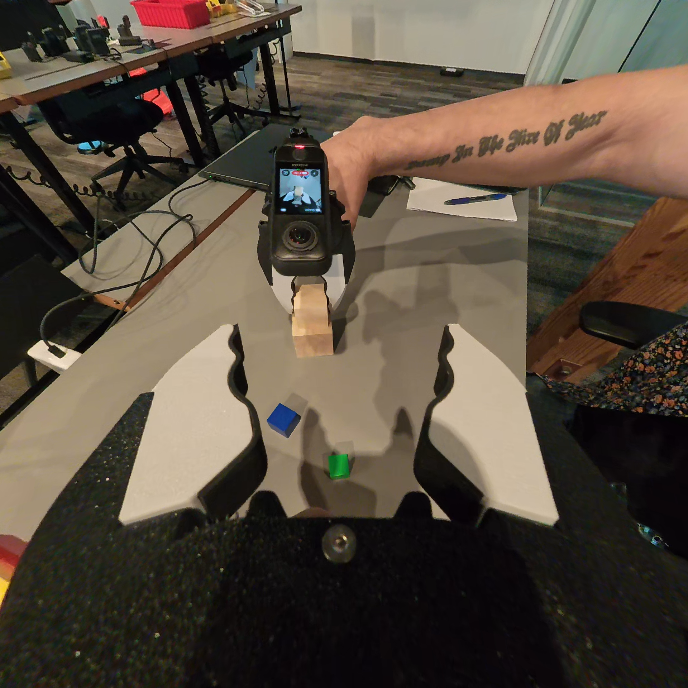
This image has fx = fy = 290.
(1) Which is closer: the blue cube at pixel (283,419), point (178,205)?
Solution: blue cube at pixel (283,419)
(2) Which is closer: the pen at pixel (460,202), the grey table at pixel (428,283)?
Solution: grey table
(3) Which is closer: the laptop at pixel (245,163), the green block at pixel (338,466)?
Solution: green block
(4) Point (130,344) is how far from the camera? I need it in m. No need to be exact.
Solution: 0.41
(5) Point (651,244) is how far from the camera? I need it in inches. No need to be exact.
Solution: 29
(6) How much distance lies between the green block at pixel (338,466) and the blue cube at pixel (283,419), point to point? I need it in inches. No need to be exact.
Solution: 3
